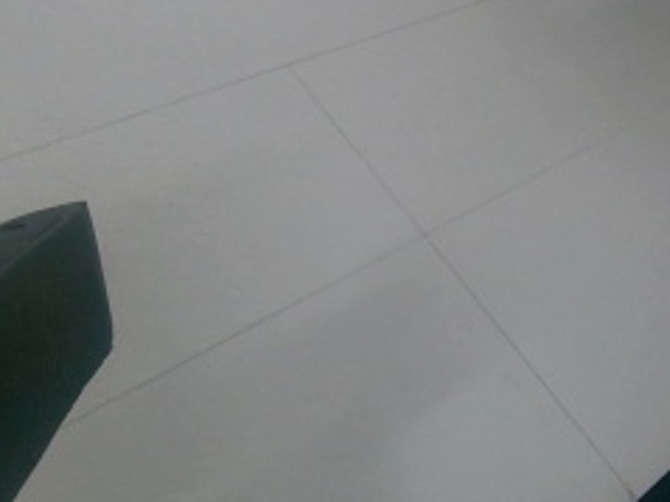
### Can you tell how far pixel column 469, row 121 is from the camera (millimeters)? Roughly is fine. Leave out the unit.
249

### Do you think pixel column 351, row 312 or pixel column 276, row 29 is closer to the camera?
pixel column 351, row 312

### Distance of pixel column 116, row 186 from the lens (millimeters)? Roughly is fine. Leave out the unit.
207

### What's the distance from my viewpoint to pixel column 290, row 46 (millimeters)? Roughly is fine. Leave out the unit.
256

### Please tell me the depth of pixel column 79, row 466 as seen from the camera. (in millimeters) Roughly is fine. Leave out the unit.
159

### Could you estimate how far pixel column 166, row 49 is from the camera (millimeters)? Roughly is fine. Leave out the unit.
244

